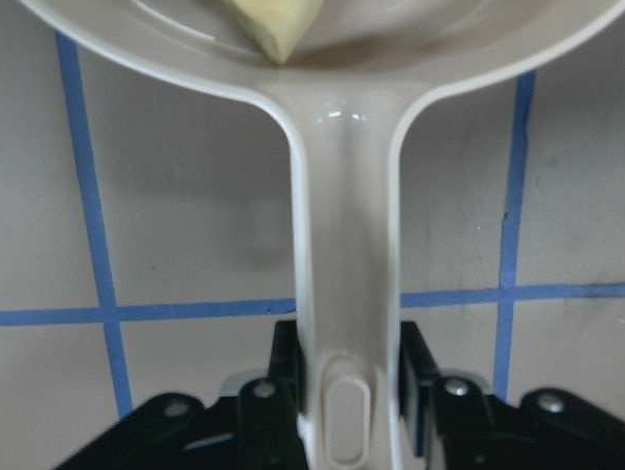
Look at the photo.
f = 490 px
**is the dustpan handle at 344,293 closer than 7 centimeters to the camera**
No.

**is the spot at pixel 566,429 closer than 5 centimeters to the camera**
No.

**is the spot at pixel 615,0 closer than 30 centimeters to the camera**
Yes.

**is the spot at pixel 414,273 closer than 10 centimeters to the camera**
No.

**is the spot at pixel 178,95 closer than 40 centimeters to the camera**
Yes.

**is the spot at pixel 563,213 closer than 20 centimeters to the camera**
No.

